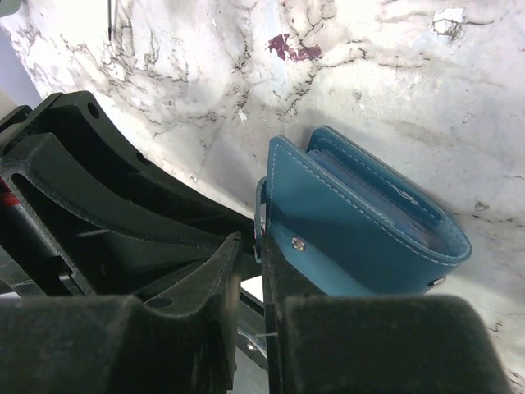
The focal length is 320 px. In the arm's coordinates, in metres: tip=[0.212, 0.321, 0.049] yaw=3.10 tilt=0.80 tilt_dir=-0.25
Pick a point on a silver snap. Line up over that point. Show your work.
Silver snap: pixel (298, 244)
Where the gripper would land: (276, 224)
Gap right in the image ≈ 0.015 m
Gap up in the image ≈ -0.003 m
Image right, in the arm's axes = (cos(yaw), sin(yaw)) = (cos(3.10), sin(3.10)) = (-0.999, 0.042)
Image up, in the arm's axes = (-sin(yaw), cos(yaw)) = (-0.042, -0.999)
Move = gap right × image right + gap up × image up = 0.015 × (-0.999, 0.042) + (-0.003) × (-0.042, -0.999) = (-0.015, 0.004) m
Target = tip + move = (0.212, 0.321) + (-0.015, 0.004) = (0.197, 0.325) m
Length of the move = √((-0.015)² + 0.004²) = 0.016 m
Lined up before the move (within 0.02 m)? 0.016 < 0.02, so yes
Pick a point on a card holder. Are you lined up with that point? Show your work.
Card holder: pixel (349, 222)
Where the gripper would land: (276, 224)
Gap right in the image ≈ 0.038 m
Gap up in the image ≈ 0.028 m
Image right, in the arm's axes = (cos(yaw), sin(yaw)) = (cos(3.10), sin(3.10)) = (-0.999, 0.042)
Image up, in the arm's axes = (-sin(yaw), cos(yaw)) = (-0.042, -0.999)
Move = gap right × image right + gap up × image up = 0.038 × (-0.999, 0.042) + 0.028 × (-0.042, -0.999) = (-0.039, -0.026) m
Target = tip + move = (0.212, 0.321) + (-0.039, -0.026) = (0.173, 0.295) m
Length of the move = √((-0.039)² + (-0.026)²) = 0.047 m
Lined up (within 0.02 m)? 0.047 ≥ 0.02, so no
